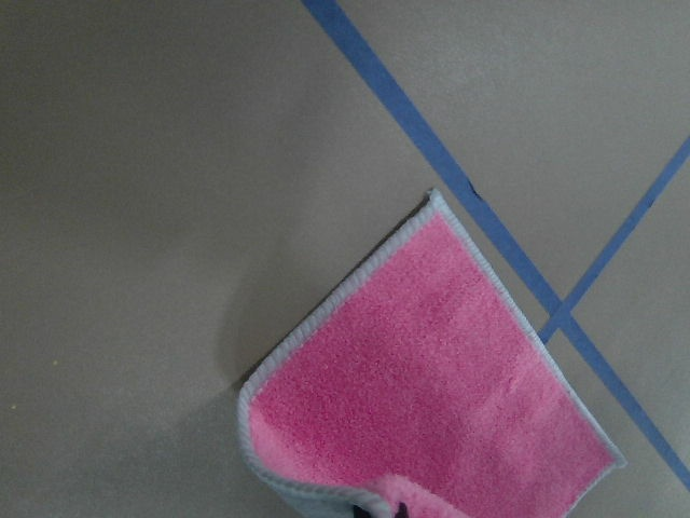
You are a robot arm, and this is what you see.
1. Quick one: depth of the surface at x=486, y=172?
23.2 centimeters
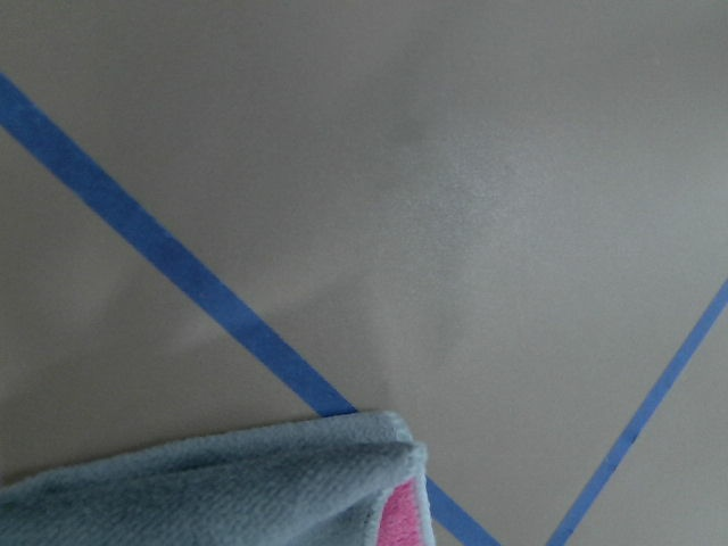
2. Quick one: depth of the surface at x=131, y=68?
15.2 centimeters
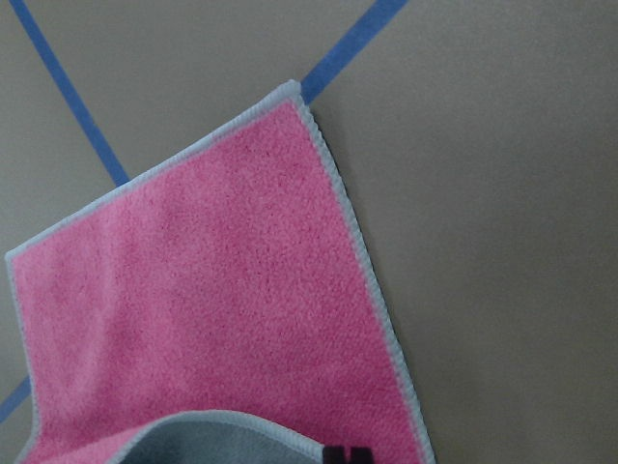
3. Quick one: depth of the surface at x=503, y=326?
16.3 centimeters
